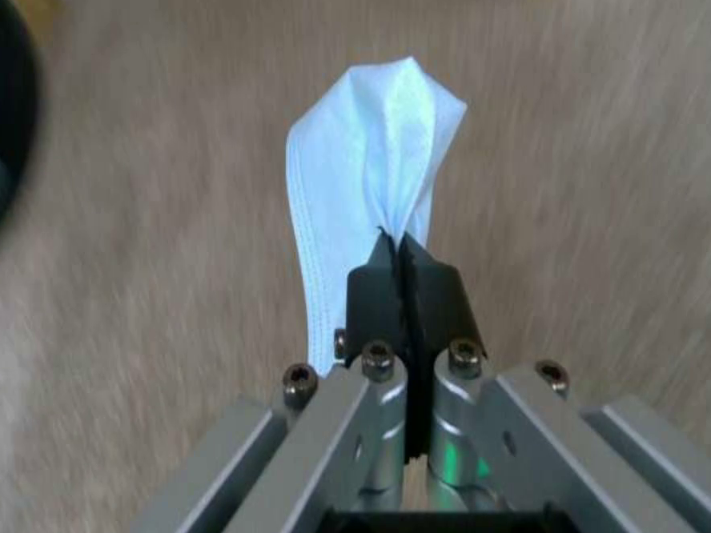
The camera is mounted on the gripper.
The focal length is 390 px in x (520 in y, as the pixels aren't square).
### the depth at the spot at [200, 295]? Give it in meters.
Looks like 0.358 meters.

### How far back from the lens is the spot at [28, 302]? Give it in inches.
Estimated at 17.0 inches.

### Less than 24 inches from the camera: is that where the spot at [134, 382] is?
Yes.

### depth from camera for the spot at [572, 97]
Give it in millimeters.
308 millimeters.

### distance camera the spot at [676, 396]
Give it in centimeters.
Looks like 21.2 centimeters.

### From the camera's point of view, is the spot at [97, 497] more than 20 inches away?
No.

